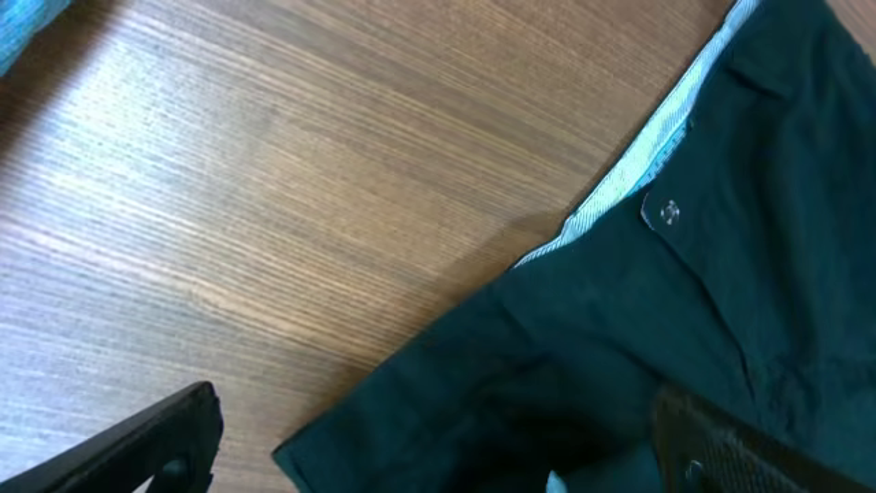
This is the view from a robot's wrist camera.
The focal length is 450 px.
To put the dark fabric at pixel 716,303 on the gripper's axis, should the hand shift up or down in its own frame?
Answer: Down
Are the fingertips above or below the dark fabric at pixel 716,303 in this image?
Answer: Below
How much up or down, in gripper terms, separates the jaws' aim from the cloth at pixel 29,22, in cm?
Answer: Up: 7.5 centimeters
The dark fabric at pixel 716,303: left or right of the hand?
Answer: Right
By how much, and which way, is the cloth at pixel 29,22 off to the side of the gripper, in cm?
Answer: Left: 15.5 centimeters
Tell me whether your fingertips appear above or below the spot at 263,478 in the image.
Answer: Above
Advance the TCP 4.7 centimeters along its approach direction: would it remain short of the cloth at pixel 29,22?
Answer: Yes
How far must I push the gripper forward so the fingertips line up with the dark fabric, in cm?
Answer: 17.7 centimeters
